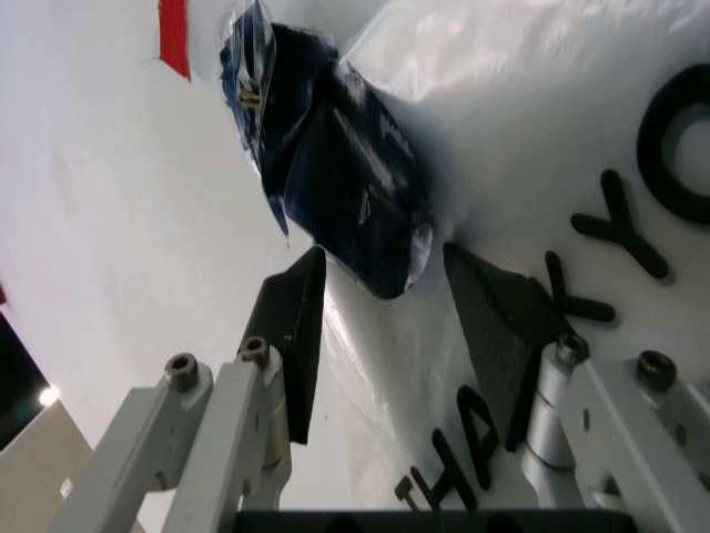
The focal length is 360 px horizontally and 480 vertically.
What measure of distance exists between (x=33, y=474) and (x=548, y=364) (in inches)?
98.32

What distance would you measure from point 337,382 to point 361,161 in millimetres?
109

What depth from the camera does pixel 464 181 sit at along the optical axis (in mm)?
117

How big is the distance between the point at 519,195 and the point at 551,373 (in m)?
0.043

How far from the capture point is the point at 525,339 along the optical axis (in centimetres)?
8.4

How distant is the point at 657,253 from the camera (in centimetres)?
8.9

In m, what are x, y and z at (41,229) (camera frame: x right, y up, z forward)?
(-0.391, 0.036, 0.448)

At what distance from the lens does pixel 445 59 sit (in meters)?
0.108

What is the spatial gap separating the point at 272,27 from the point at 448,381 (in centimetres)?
11.1

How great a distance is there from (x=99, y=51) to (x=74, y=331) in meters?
0.392

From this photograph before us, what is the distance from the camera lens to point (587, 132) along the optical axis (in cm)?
8.8

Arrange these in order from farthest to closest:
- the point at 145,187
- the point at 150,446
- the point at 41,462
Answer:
the point at 41,462 → the point at 145,187 → the point at 150,446

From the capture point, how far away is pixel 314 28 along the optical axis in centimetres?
14.0

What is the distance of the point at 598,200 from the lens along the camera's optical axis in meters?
0.092

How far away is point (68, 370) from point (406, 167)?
74.5 cm

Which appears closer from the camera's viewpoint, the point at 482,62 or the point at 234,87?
the point at 482,62

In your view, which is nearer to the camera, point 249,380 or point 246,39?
point 249,380

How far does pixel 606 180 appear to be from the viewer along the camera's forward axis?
3.50 inches

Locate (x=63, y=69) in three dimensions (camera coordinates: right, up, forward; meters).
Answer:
(-0.225, 0.116, 0.278)

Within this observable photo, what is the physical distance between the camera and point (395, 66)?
0.391 feet

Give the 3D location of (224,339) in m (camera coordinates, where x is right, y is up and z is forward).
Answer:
(-0.093, -0.039, 0.261)

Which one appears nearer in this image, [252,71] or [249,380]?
[249,380]

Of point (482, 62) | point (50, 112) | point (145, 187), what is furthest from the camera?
point (50, 112)
